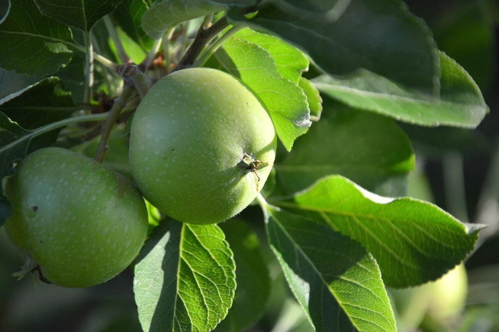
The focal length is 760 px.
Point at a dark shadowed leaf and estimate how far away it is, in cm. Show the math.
Pixel: (408, 103)
Opposite edges: (314, 84), (486, 105)
Size in the image = sqrt((486 - 314)^2 + (105 - 84)^2) = 173 px
Real size: about 7.6 cm
Depth = focal length * real size / size in the image = 760 * 7.6 / 173 = 33.4 cm
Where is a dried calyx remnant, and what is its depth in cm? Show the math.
Pixel: (31, 269)
Opposite edges: (25, 260), (49, 283)
Size in the image = sqrt((49 - 25)^2 + (283 - 260)^2) = 33 px
Real size: about 1.1 cm
Depth = focal length * real size / size in the image = 760 * 1.1 / 33 = 25.3 cm
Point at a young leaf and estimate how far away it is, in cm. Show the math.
Pixel: (391, 229)
Opposite edges: (300, 192), (463, 258)
Size in the image = sqrt((463 - 300)^2 + (258 - 192)^2) = 176 px
Real size: about 7.1 cm
Depth = focal length * real size / size in the image = 760 * 7.1 / 176 = 30.7 cm
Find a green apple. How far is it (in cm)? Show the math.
Pixel: (201, 146)
Opposite edges: (199, 68), (204, 223)
Size in the image = sqrt((204 - 199)^2 + (223 - 68)^2) = 155 px
Real size: about 5.3 cm
Depth = focal length * real size / size in the image = 760 * 5.3 / 155 = 26.0 cm
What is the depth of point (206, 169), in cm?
25.1
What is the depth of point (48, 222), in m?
0.253
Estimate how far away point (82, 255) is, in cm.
25.7
